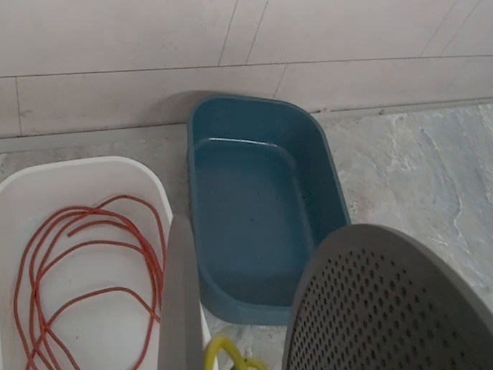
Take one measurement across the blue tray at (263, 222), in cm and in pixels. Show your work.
Real size ≈ 25.0 cm
Edge pixels: (262, 98), (277, 325)
Apparent size = sqrt((277 - 262)^2 + (325 - 98)^2) = 227 px
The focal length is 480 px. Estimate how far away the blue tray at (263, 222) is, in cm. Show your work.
Distance = focal length * real size / apparent size = 480 * 25.0 / 227 = 52.9 cm
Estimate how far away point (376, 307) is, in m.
0.141
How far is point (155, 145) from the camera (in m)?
0.589
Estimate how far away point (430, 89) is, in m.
0.754
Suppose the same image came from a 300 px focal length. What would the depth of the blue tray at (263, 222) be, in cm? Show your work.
Distance = focal length * real size / apparent size = 300 * 25.0 / 227 = 33.0 cm
